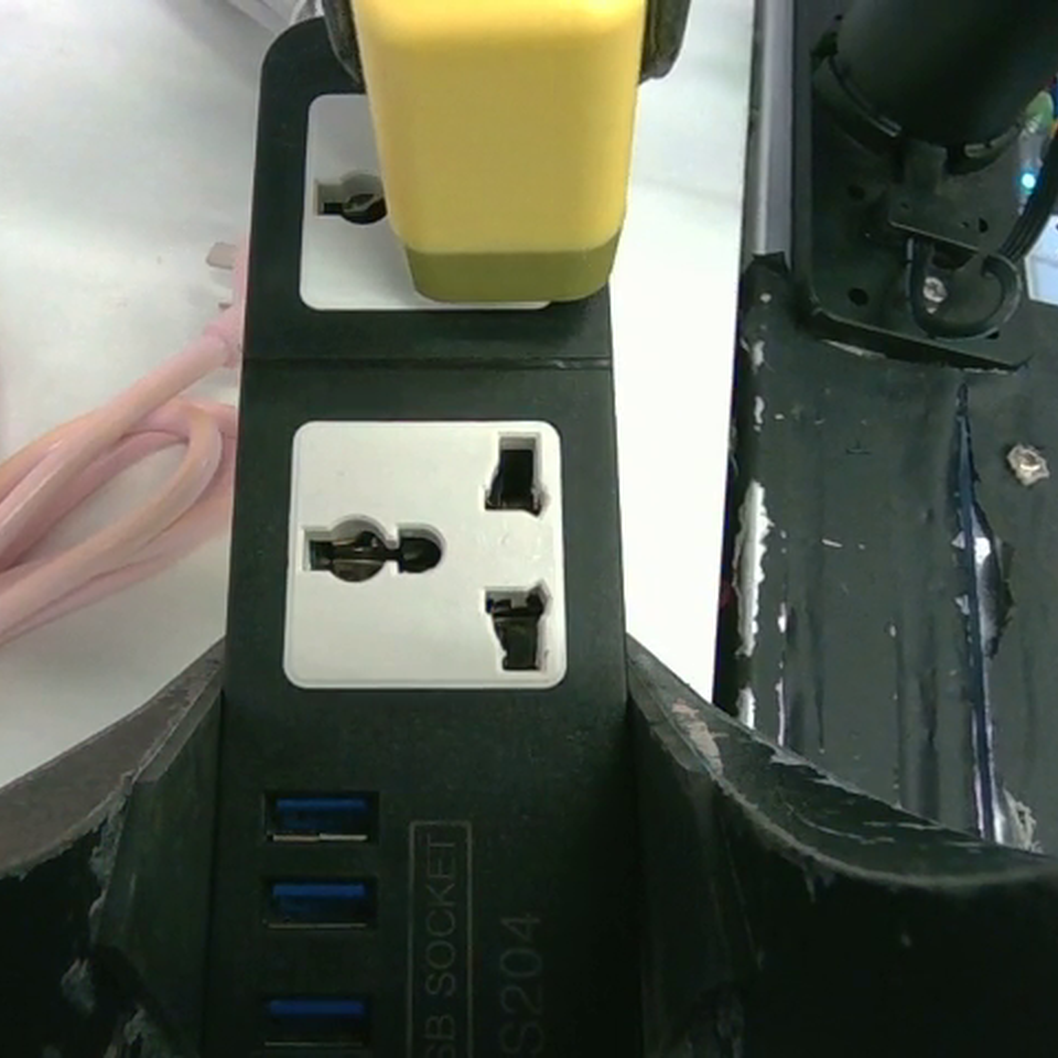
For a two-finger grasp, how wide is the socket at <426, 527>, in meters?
0.034 m.
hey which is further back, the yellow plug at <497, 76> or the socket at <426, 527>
The socket.
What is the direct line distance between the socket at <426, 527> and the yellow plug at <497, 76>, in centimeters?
5.3 cm.
